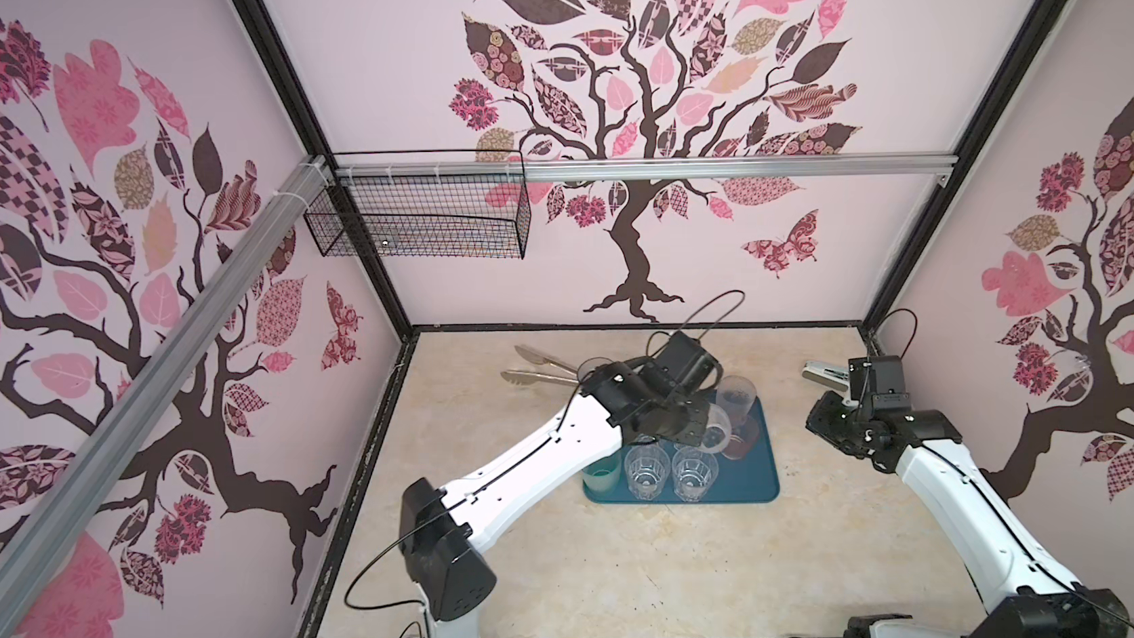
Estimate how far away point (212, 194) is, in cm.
67.5
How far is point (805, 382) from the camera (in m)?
1.127
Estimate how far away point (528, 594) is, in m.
0.841
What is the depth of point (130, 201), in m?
0.568
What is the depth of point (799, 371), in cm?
113.6
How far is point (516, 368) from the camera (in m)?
1.152
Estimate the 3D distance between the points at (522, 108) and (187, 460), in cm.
73.9
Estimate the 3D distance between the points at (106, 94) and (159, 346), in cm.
28.1
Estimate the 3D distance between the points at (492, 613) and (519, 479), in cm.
48.5
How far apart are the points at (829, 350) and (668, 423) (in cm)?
75.1
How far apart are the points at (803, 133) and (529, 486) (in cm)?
83.8
